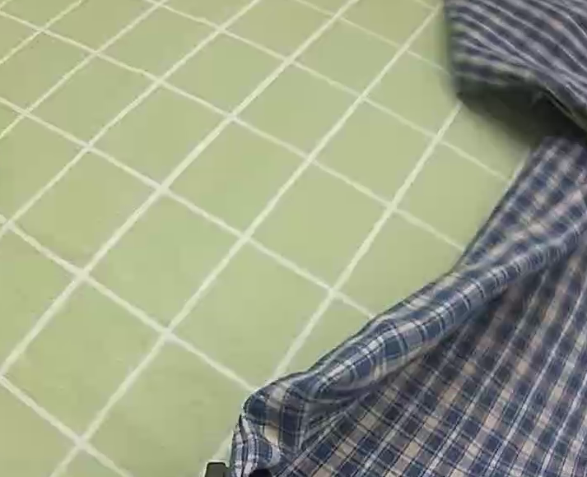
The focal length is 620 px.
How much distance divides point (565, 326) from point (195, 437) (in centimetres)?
15.0

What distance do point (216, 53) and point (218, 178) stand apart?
7.8 centimetres

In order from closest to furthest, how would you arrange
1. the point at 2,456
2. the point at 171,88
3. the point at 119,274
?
1. the point at 2,456
2. the point at 119,274
3. the point at 171,88

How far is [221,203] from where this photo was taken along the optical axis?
0.242m

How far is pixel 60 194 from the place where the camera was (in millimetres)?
235

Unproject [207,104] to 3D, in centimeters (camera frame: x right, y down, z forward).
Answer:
(-3.8, -6.2, 27.0)

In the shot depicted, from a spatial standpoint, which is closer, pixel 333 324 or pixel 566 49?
pixel 333 324

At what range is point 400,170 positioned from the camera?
26.5cm

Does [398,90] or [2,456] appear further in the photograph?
[398,90]

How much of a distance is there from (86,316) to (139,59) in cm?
13.7

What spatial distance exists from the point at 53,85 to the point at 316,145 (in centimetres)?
12.7

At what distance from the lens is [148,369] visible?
0.666ft

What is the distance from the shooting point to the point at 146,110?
26.4 cm

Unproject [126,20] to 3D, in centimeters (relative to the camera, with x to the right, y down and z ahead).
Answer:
(-8.5, -11.8, 29.7)

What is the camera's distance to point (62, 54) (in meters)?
0.279

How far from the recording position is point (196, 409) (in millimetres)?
198

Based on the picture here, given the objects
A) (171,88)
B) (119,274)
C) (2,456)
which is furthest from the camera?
(171,88)

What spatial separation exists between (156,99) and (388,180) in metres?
0.111

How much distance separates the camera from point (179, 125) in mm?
261

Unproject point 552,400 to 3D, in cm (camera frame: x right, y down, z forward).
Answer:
(9.9, 5.8, 20.7)

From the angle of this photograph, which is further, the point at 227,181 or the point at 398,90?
the point at 398,90

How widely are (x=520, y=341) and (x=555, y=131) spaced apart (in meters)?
0.128

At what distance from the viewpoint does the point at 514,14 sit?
0.295 meters
